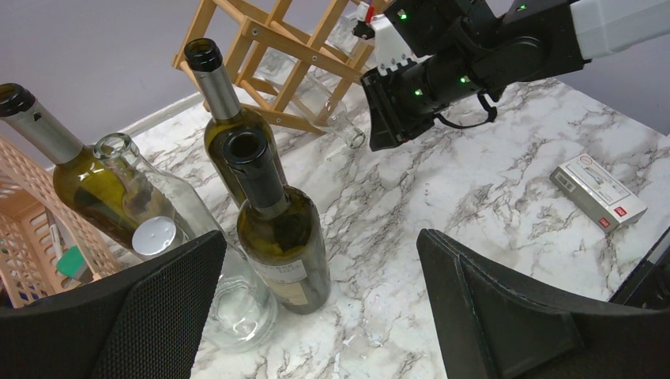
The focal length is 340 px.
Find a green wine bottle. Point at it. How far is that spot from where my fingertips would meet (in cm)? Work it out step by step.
Where the fingertips would meet: at (321, 237), depth ≈ 14.9 cm
Green wine bottle: at (87, 185), depth ≈ 32.5 cm
Forward = object depth − fingertip depth = 32.5 − 14.9 = 17.6 cm
Right of the fingertips ≈ -23.4 cm
Down from the fingertips ≈ -2.7 cm
Distance = √(forward² + right² + down²) = √(17.6² + (-23.4)² + (-2.7)²) = 29.4 cm
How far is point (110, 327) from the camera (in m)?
0.07
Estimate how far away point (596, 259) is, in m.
0.46
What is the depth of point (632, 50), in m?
0.58
